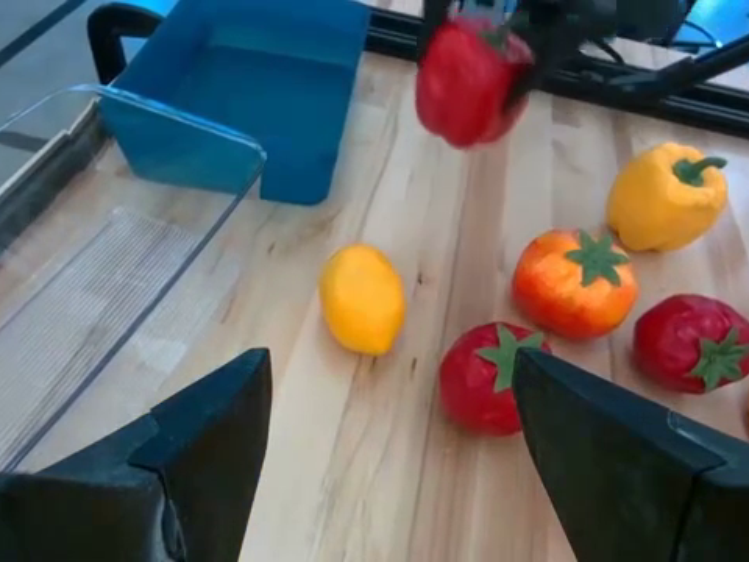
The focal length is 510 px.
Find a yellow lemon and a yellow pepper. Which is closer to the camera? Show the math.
Yellow lemon: at (361, 291), depth ≈ 31.8 cm
Yellow pepper: at (670, 188), depth ≈ 38.1 cm
Comparison: 31.8 < 38.1
Closer: yellow lemon
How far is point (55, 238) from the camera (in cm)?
37.6
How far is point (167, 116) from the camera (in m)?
0.332
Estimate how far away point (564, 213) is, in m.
0.455
